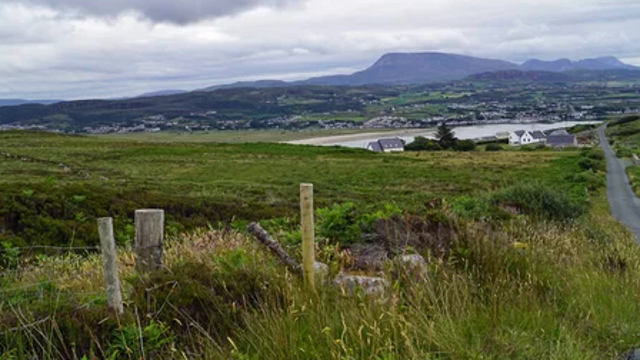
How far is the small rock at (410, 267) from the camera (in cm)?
629.7
